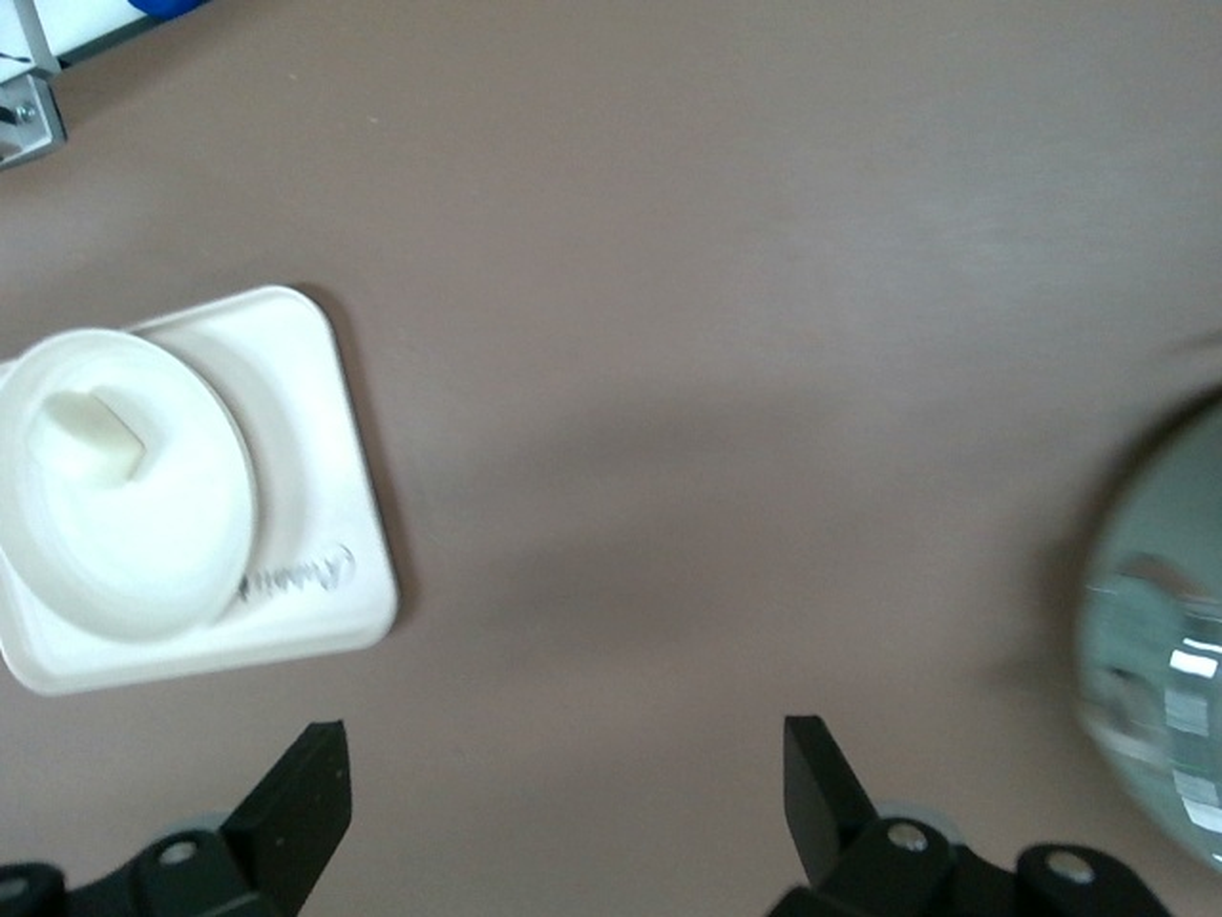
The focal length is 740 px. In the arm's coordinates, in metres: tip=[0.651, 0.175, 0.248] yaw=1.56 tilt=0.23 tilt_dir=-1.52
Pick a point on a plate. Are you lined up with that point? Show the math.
Plate: at (182, 547)
Going straight down, the gripper lands at: (696, 513)
Gap right in the picture ≈ -0.329 m
Gap up in the picture ≈ -0.032 m
Picture right, in the arm's axes = (cos(yaw), sin(yaw)) = (cos(1.56), sin(1.56)) = (0.011, 1.000)
Picture up, in the arm's axes = (-sin(yaw), cos(yaw)) = (-1.000, 0.011)
Move = gap right * picture right + gap up * picture up = -0.329 * (0.011, 1.000) + (-0.032) * (-1.000, 0.011) = (0.028, -0.329) m
New position = tip + move = (0.651, 0.175) + (0.028, -0.329) = (0.679, -0.154) m
Distance to move = sqrt(0.028^2 + (-0.329)^2) = 0.330 m
Lined up (within 0.02 m)? 0.330 >= 0.02, so no
